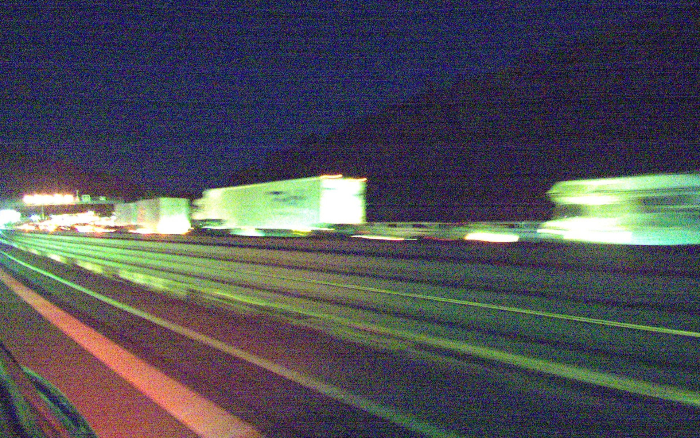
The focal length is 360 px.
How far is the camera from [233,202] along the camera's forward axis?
26.4 metres

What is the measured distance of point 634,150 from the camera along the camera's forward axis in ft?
189

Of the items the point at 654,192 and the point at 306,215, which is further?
the point at 306,215

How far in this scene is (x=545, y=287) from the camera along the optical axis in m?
2.49

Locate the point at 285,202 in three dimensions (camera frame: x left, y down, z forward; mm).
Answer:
(3672, -915, 22484)

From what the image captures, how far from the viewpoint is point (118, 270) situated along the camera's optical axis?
35.1 ft

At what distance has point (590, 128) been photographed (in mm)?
59177

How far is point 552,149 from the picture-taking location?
66.6m

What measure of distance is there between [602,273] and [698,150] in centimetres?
7129

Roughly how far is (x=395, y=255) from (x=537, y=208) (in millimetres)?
72149

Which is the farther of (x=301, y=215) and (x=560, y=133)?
(x=560, y=133)

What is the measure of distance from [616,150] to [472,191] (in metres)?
23.4

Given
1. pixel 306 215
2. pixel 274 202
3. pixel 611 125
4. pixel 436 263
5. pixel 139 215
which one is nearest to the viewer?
pixel 436 263

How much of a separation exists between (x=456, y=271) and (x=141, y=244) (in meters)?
6.37

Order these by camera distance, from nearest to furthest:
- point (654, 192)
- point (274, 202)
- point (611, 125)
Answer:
point (654, 192) → point (274, 202) → point (611, 125)

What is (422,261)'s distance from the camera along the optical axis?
3018 mm

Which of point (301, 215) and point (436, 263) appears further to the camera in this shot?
point (301, 215)

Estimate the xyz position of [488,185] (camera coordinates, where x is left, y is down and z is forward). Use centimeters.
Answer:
(-2756, -604, 6949)

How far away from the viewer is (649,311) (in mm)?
2085

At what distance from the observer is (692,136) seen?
51.2 meters

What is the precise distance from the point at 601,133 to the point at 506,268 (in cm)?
7093

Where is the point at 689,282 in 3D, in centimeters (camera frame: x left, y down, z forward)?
(-185, 34, 195)

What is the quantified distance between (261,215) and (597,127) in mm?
59203
